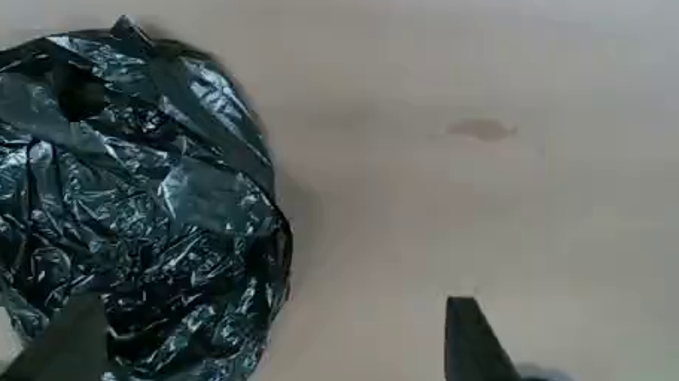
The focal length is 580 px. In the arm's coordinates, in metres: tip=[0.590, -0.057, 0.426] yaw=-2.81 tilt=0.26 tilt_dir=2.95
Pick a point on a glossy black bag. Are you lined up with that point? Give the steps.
Glossy black bag: at (160, 185)
Where the gripper would land: (208, 65)
Gap right in the image ≈ -0.046 m
Gap up in the image ≈ -0.077 m
Image right, in the arm's axes = (cos(yaw), sin(yaw)) = (cos(-2.81), sin(-2.81)) = (-0.946, -0.326)
Image up, in the arm's axes = (-sin(yaw), cos(yaw)) = (0.326, -0.946)
Move = gap right × image right + gap up × image up = -0.046 × (-0.946, -0.326) + (-0.077) × (0.326, -0.946) = (0.018, 0.088) m
Target = tip + move = (0.590, -0.057) + (0.018, 0.088) = (0.608, 0.031) m
Distance to move = √(0.018² + 0.088²) = 0.090 m
Lined up (within 0.02 m)? 0.090 ≥ 0.02, so no
